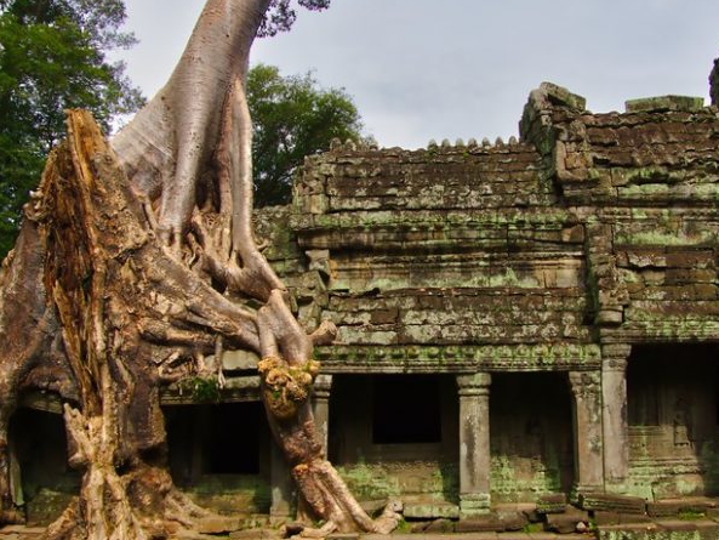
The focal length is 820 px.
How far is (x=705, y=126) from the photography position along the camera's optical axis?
38.2 ft

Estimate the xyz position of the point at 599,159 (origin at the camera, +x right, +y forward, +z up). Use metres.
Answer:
(3.30, 11.06, 1.52)

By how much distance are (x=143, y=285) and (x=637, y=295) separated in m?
5.76

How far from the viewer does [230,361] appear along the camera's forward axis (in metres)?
8.57

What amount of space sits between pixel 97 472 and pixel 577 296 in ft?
18.9

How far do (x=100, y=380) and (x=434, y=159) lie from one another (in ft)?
19.0

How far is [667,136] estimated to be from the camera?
11.5 metres

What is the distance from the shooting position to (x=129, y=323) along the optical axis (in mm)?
8760

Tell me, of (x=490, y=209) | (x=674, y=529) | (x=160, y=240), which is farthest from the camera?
(x=490, y=209)

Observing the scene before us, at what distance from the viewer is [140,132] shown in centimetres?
1022

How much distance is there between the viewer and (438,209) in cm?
1121

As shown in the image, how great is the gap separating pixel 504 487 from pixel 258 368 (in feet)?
12.1

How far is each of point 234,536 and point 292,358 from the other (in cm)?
188

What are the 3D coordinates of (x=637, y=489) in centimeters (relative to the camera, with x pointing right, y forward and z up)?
(328, 949, -260)

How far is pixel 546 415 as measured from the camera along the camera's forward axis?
33.4 ft

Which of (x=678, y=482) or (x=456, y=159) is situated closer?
(x=678, y=482)

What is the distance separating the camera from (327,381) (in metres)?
9.28

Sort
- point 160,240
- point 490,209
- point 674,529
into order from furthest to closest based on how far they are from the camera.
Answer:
1. point 490,209
2. point 160,240
3. point 674,529

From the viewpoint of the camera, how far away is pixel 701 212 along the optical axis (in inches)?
424

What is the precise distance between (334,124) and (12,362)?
62.9 ft

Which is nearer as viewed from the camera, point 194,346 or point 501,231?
point 194,346

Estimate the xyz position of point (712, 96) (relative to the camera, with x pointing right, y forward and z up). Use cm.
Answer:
(649, 1472, 319)

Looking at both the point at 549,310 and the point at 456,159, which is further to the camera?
the point at 456,159
